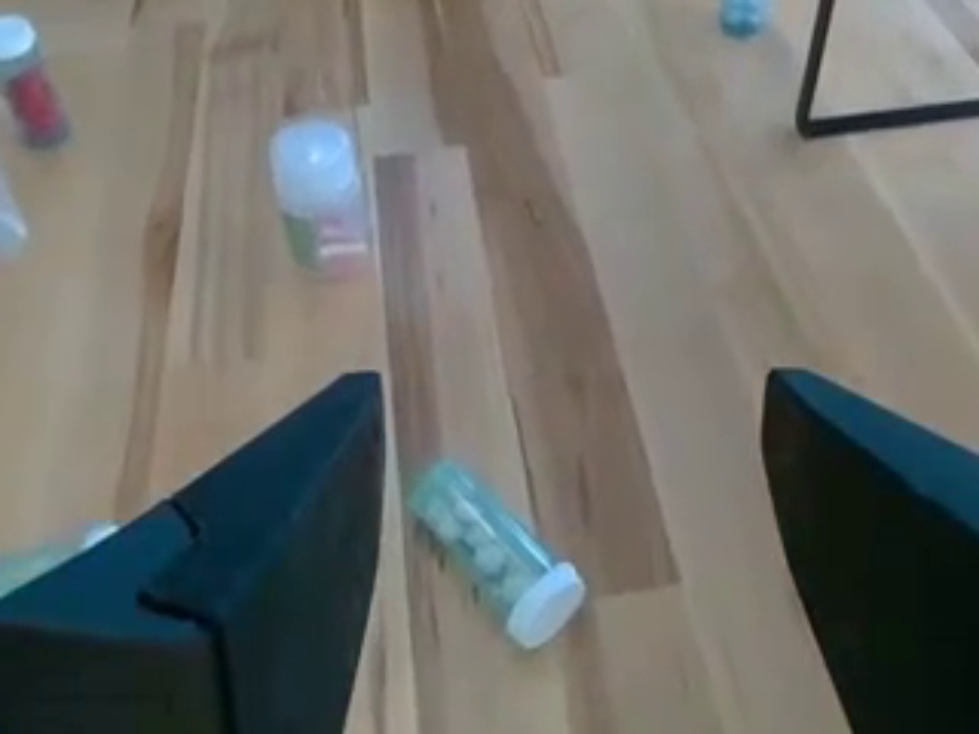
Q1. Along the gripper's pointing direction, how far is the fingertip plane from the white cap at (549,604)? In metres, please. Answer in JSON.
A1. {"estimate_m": 0.14}

